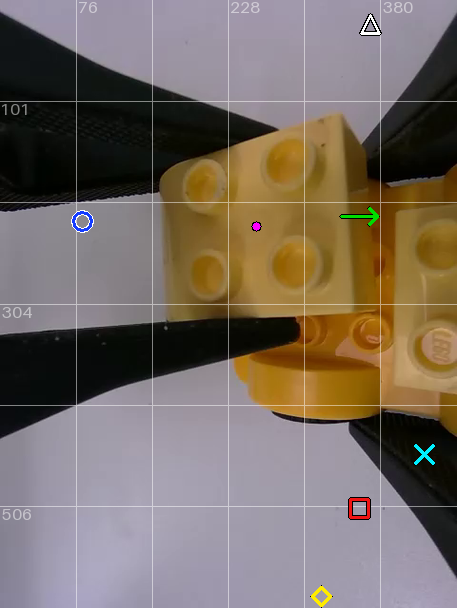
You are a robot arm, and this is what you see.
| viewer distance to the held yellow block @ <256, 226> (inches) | 2.6 |
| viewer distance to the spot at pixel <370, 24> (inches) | 4.1 |
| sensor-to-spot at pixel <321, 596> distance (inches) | 4.5 |
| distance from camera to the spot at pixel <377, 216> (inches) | 3.1 |
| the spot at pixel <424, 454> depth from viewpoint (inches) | 2.8 |
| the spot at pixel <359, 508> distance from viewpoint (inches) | 4.2 |
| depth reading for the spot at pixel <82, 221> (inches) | 7.1 |
